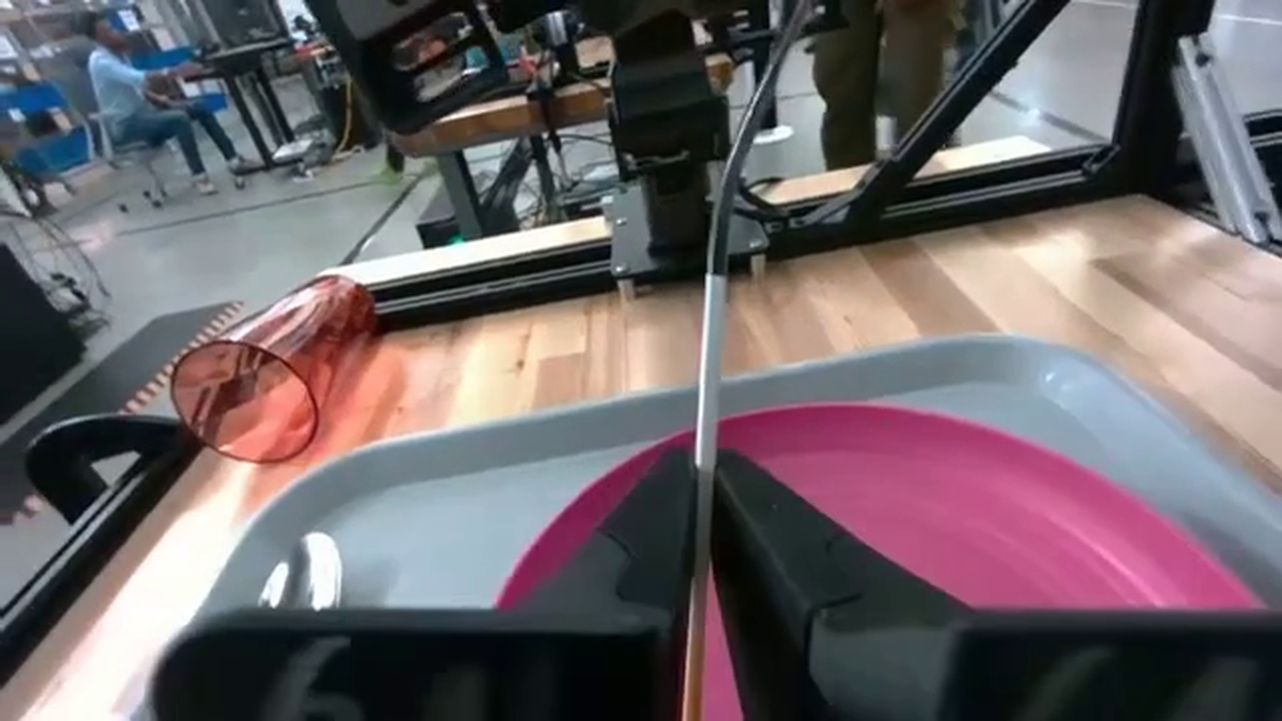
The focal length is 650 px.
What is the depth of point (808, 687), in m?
0.060
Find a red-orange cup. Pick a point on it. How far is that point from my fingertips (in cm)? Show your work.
Where the fingertips would meet: pixel (705, 479), depth ≈ 11.0 cm
Red-orange cup: pixel (251, 387), depth ≈ 42.3 cm
Forward = object depth - fingertip depth = 42.3 - 11.0 = 31.3 cm
Right of the fingertips ≈ -26.9 cm
Down from the fingertips ≈ -0.5 cm
Straight-line distance = sqrt(forward^2 + right^2 + down^2) = sqrt(31.3^2 + (-26.9)^2 + (-0.5)^2) = 41.3 cm
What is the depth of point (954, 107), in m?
0.462
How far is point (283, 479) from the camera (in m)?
0.408
